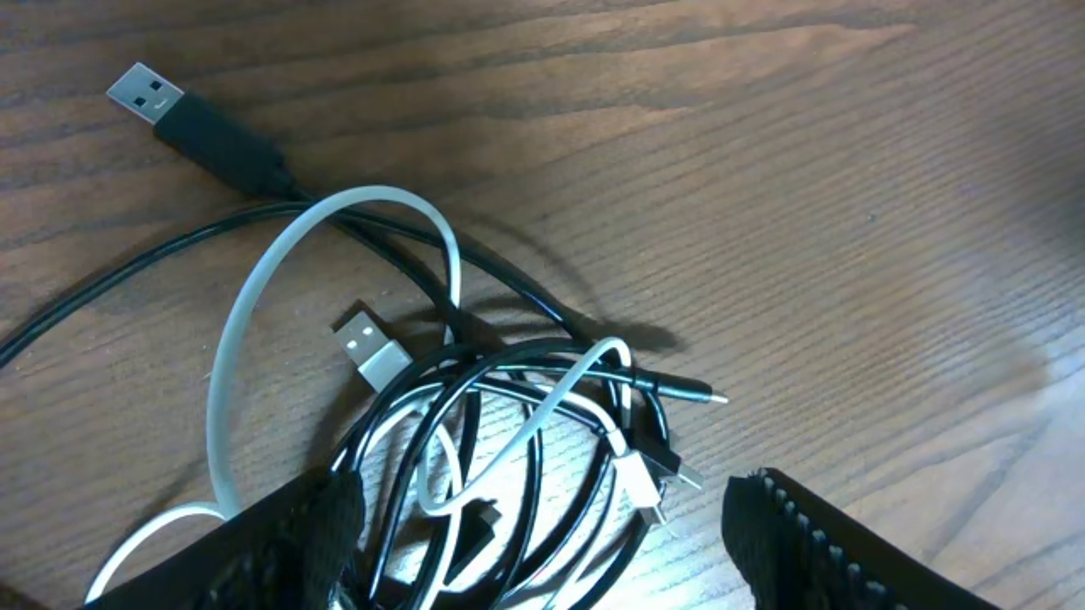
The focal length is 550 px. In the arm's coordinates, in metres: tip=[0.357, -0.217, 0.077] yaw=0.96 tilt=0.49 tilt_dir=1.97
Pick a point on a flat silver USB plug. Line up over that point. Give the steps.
Flat silver USB plug: pixel (367, 344)
Where the gripper would land: (474, 402)
Error right in the picture ≈ -0.031 m
Error up in the picture ≈ 0.018 m
Picture right, in the arm's axes = (cos(yaw), sin(yaw)) = (cos(0.96), sin(0.96)) = (0.574, 0.819)
Picture up, in the arm's axes = (-sin(yaw), cos(yaw)) = (-0.819, 0.574)
Move = error right × picture right + error up × picture up = -0.031 × (0.574, 0.819) + 0.018 × (-0.819, 0.574) = (-0.033, -0.015) m
Goal = tip + move = (0.357, -0.217) + (-0.033, -0.015) = (0.324, -0.232) m
Length of the move = √((-0.033)² + (-0.015)²) = 0.036 m
Lined up before the move (within 0.02 m)? 0.036 ≥ 0.02, so no
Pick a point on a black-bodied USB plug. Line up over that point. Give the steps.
Black-bodied USB plug: pixel (170, 104)
Where the gripper would land: (474, 402)
Error right in the picture ≈ -0.080 m
Error up in the picture ≈ 0.082 m
Picture right, in the arm's axes = (cos(yaw), sin(yaw)) = (cos(0.96), sin(0.96)) = (0.574, 0.819)
Picture up, in the arm's axes = (-sin(yaw), cos(yaw)) = (-0.819, 0.574)
Move = error right × picture right + error up × picture up = -0.080 × (0.574, 0.819) + 0.082 × (-0.819, 0.574) = (-0.113, -0.018) m
Goal = tip + move = (0.357, -0.217) + (-0.113, -0.018) = (0.244, -0.235) m
Length of the move = √((-0.113)² + (-0.018)²) = 0.114 m
Lined up before the move (within 0.02 m)? 0.114 ≥ 0.02, so no
